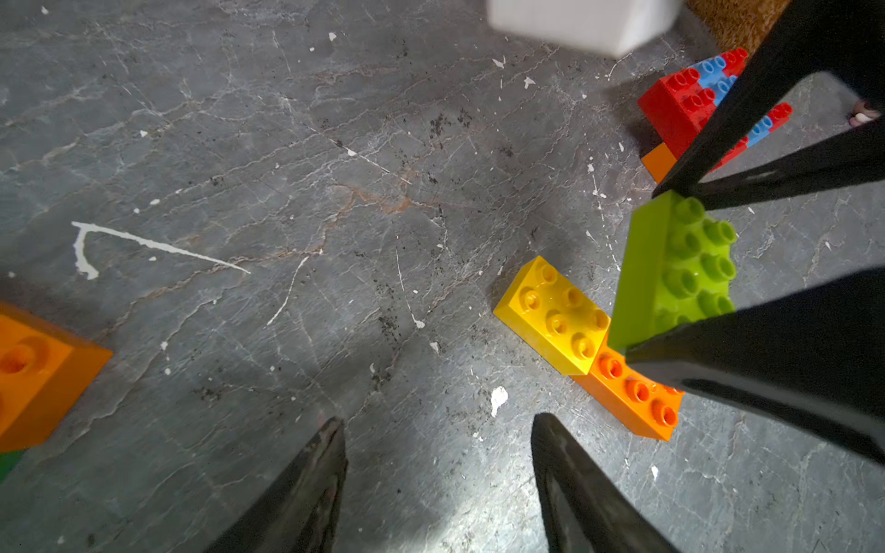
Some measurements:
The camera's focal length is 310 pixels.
### Left/right offset of the orange brick located at (637, 392) with respect to the end effector?
right: 3.8 inches

### How far forward until the jaws are level with the orange brick located at (637, 392)?
approximately 1.8 inches

### If the gripper moves 1 inch in the direction it points, is it still short of the lime brick located at (671, 273), or not? True or false?
true

### My fingers vs the lime brick located at (671, 273): how far apart, left to right?
right: 3.3 inches

### Up or down, and how much, to bring the fingers in line with the lime brick located at (671, 273) in the wrist camera picture?
up: 1.4 inches

